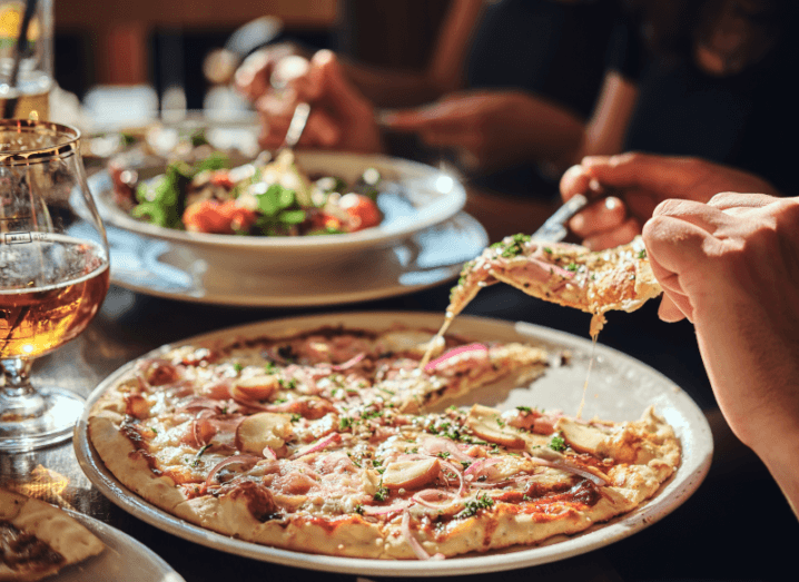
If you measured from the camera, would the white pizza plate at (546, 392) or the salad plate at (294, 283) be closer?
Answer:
the white pizza plate
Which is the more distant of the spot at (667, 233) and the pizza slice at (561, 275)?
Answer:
the pizza slice at (561, 275)
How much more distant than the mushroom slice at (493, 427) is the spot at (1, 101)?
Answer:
about 10.5 centimetres
